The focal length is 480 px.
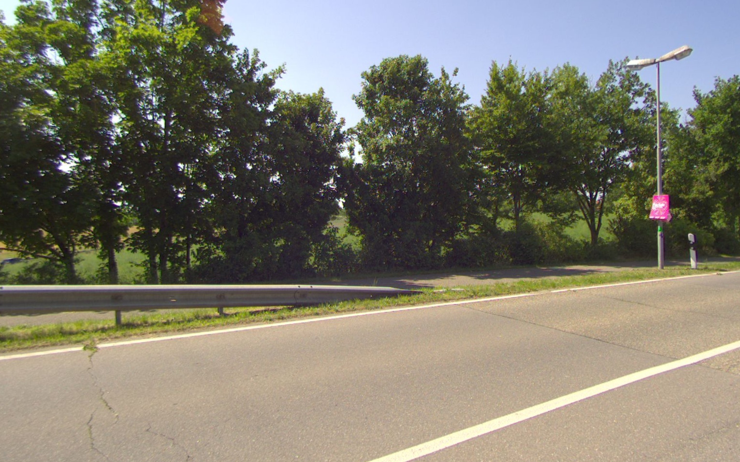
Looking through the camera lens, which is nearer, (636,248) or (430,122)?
(430,122)

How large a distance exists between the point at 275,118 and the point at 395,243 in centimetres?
550

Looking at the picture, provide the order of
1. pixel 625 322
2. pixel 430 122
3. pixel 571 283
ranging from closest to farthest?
1. pixel 625 322
2. pixel 571 283
3. pixel 430 122

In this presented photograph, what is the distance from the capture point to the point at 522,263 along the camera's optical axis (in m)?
18.0

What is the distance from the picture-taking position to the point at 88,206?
10.8m

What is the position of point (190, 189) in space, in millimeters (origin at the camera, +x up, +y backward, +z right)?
(1109, -13047, -5037)

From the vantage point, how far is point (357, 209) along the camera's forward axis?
16769mm

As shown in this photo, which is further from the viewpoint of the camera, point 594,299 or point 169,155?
point 169,155

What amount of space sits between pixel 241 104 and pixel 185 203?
322 centimetres

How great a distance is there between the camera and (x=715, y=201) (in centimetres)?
3031

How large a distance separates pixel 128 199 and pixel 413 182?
360 inches

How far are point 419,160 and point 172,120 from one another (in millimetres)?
7653

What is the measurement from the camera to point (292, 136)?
1391cm

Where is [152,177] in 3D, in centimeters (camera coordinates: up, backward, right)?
(132, -1197, -561)

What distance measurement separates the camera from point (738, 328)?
6.78 metres

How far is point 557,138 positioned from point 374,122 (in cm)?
982

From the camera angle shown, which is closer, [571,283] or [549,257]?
[571,283]

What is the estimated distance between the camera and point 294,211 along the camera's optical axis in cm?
1517

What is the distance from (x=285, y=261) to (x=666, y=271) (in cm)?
1025

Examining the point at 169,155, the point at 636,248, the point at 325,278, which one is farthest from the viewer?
the point at 636,248

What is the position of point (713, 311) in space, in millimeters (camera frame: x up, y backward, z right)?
(-1221, -7941, 5478)

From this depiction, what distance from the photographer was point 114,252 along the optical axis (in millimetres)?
12732

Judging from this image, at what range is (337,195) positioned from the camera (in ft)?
51.5
